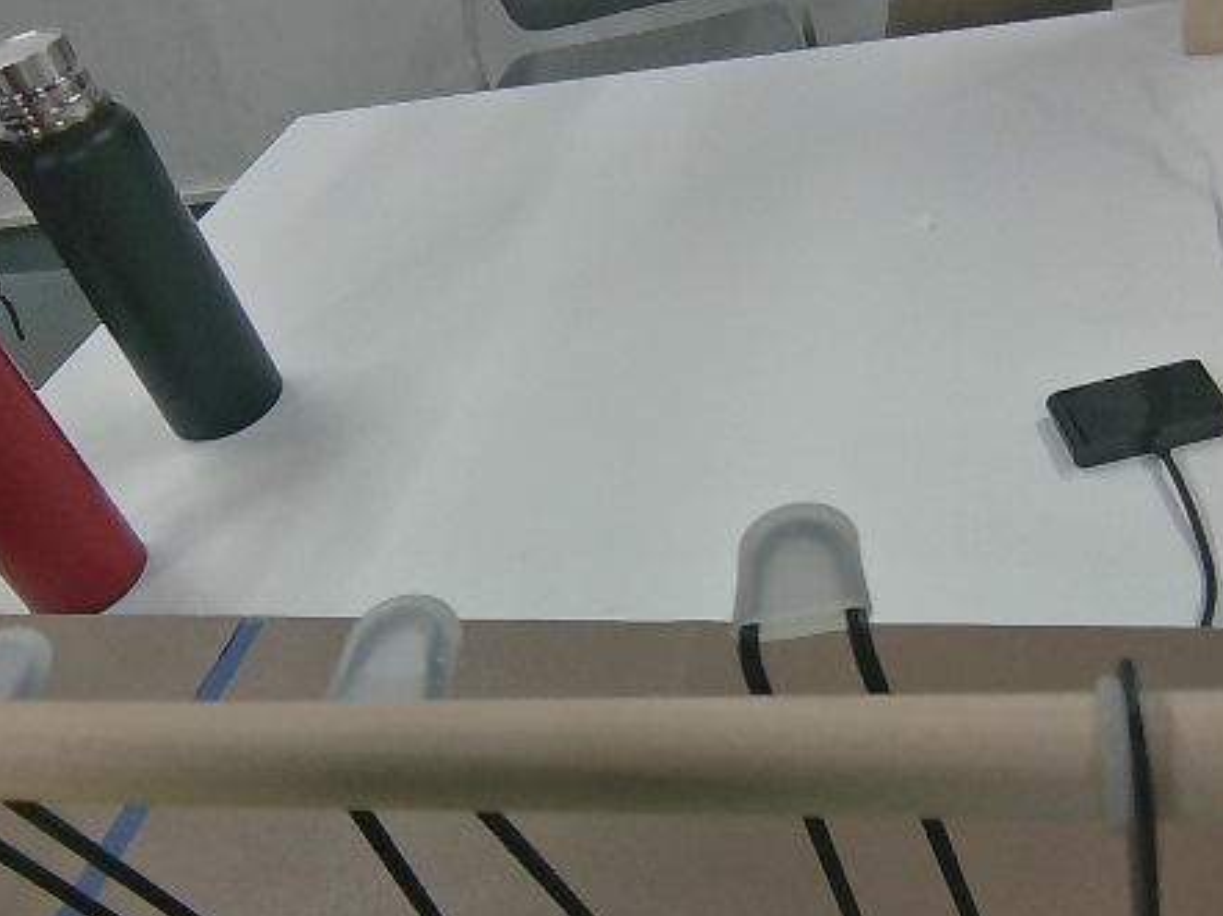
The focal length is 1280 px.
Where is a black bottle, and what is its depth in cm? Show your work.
Location: (76, 153)
Endpoints: (71, 269), (177, 199)
Apparent span = √((177 − 71)² + (269 − 199)²) = 127 px
Actual span ≈ 6.8 cm
Depth = focal length × actual span ÷ apparent span = 1280 × 6.8 ÷ 127 = 68.5 cm
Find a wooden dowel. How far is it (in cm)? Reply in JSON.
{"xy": [1016, 756], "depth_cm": 13.9}
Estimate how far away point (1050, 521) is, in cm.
56.4
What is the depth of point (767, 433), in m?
0.65
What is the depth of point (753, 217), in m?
0.82
